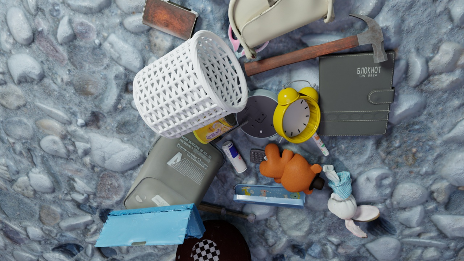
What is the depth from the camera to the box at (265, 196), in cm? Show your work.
Edge pixels: (234, 192), (305, 198)
Real size across the view: about 20.9 cm
Size in pixels = sqrt((305 - 234)^2 + (198 - 192)^2) = 71 px
Focal length: about 330 px
Depth = focal length * real size / size in pixels = 330 * 20.9 / 71 = 97.1 cm
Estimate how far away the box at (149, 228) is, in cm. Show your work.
Edge pixels: (97, 239), (205, 228)
Real size across the view: about 25.2 cm
Size in pixels = sqrt((205 - 97)^2 + (239 - 228)^2) = 109 px
Depth = focal length * real size / size in pixels = 330 * 25.2 / 109 = 76.3 cm
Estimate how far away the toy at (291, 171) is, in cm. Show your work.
Edge pixels: (264, 152), (324, 182)
Real size across the view: about 17.5 cm
Size in pixels = sqrt((324 - 264)^2 + (182 - 152)^2) = 67 px
Depth = focal length * real size / size in pixels = 330 * 17.5 / 67 = 86.2 cm
